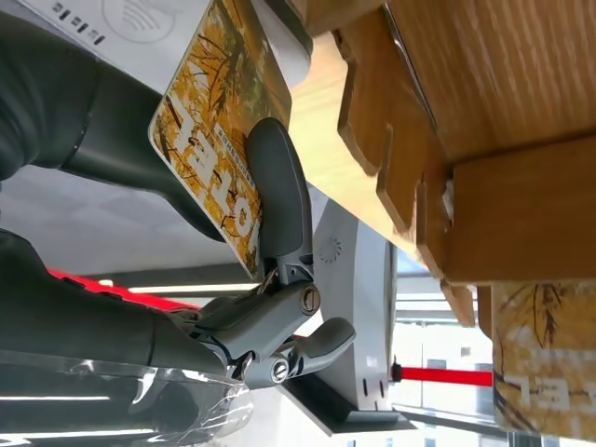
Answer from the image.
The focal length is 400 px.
Q1. distance from camera to the spot at pixel (469, 47), in inches?
A1. 5.2

Q2. How much distance separates the camera from the spot at pixel (562, 195), in inches?
A2. 5.4

Q3. Can you tell me whether the spot at pixel (516, 285) or the tray at pixel (584, 358) is closer to the camera?
A3. tray at pixel (584, 358)

Q4. What's the distance from my viewpoint to the spot at pixel (571, 399), in inches?
A4. 4.4

